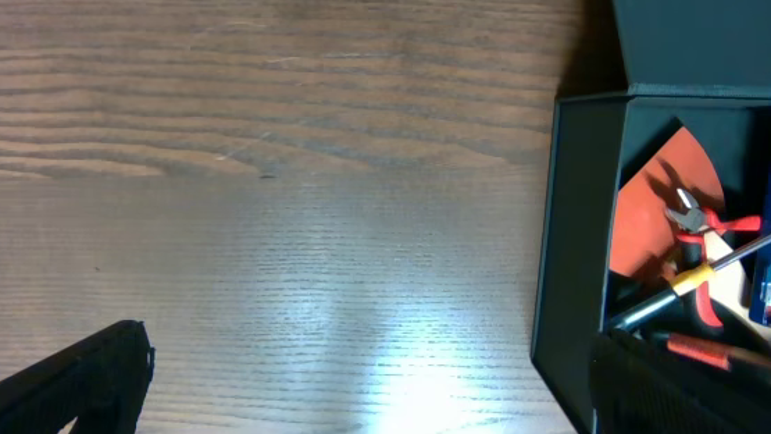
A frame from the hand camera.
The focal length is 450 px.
Would you disagree or agree that, from the camera's view, the pliers at pixel (696, 221) is not on the gripper's left?
Agree.

Rotating the image by a half turn, which half holds the pliers at pixel (696, 221), right or left?
Left.

